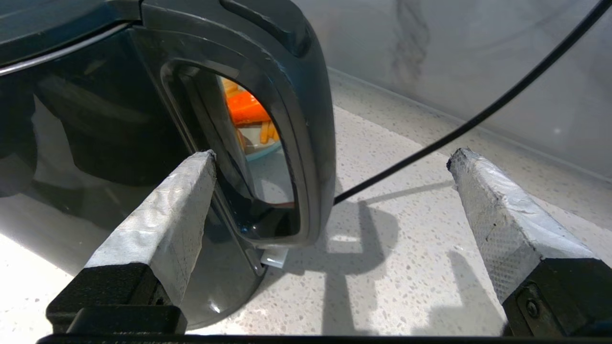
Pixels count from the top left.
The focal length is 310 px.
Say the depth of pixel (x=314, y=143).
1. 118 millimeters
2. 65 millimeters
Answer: 1.
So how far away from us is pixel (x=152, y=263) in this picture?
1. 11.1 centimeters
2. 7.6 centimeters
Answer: 2.
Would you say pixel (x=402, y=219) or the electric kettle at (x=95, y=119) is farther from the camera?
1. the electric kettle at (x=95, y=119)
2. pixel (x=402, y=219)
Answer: 2.
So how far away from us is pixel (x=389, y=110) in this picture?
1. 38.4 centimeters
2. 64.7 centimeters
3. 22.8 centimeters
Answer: 1.
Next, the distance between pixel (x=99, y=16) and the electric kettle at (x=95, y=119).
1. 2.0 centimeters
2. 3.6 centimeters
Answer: 2.
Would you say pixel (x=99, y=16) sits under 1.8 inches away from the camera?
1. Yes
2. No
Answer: 2.
